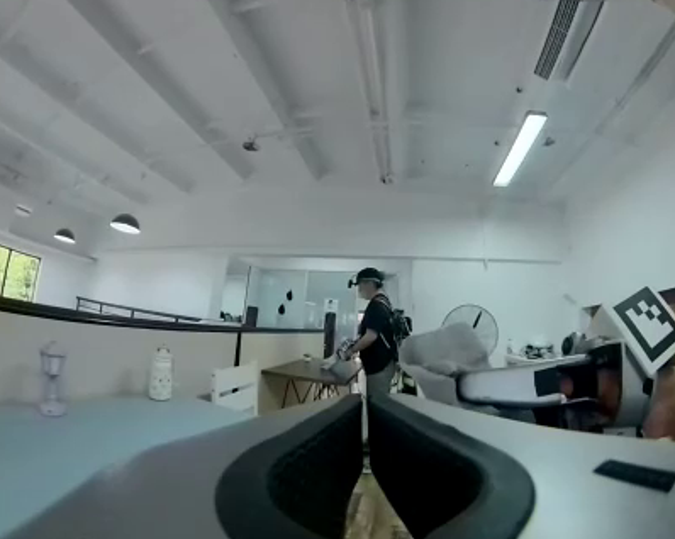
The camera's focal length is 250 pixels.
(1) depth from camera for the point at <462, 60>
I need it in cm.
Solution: Roughly 184.6 cm.
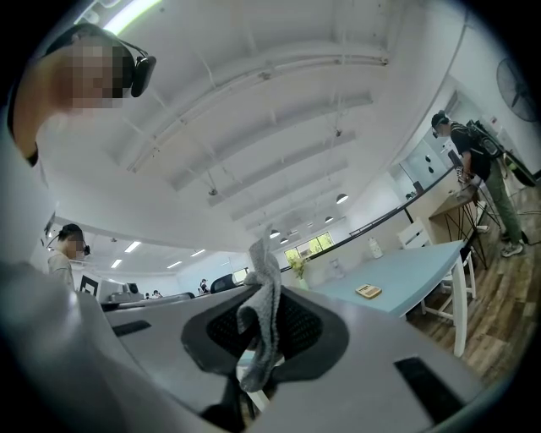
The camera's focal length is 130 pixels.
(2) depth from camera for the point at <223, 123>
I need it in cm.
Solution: Roughly 196.6 cm.
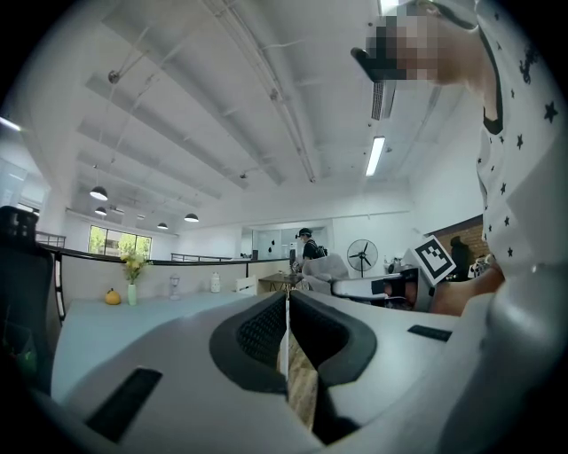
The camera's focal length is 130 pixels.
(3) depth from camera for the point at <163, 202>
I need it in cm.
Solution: Roughly 443.2 cm.
